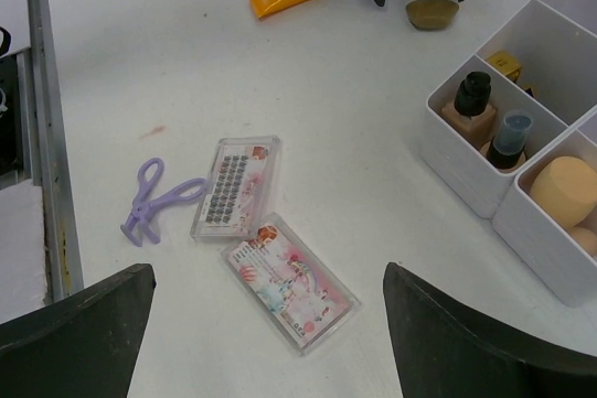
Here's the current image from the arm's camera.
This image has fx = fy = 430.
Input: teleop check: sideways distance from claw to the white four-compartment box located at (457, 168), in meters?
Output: Maybe 0.145m right.
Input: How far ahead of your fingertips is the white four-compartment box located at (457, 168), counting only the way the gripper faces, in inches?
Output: 7.1in or so.
